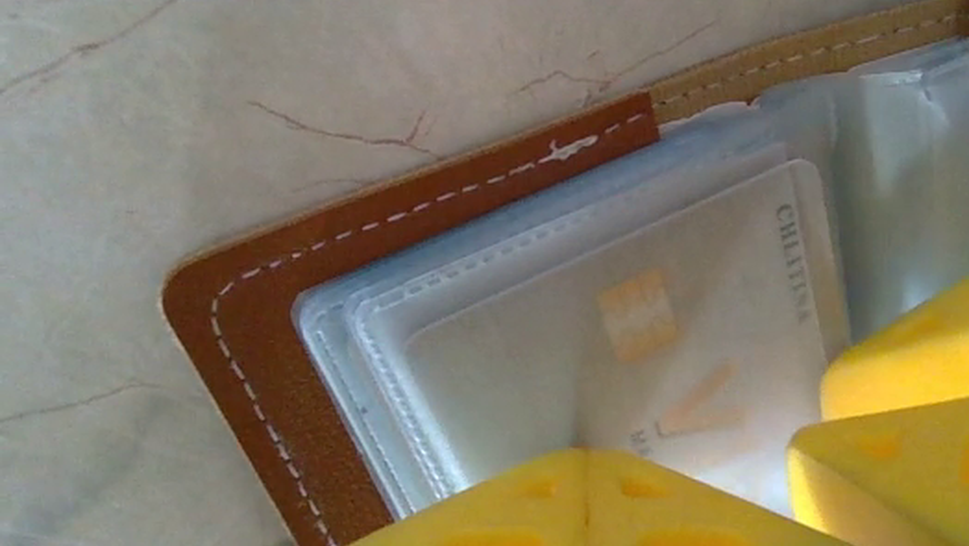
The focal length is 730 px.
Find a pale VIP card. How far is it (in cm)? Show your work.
Pixel: (668, 347)
Opposite edges: (480, 476), (817, 323)
Span in the image = √((817 − 480)² + (476 − 323)²) = 370 px
Actual span ≈ 4.8 cm
Depth = focal length × actual span / span in the image = 730 × 4.8 / 370 = 9.5 cm
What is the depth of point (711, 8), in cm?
9.0
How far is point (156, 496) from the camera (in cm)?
8.2
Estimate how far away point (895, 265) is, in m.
0.101
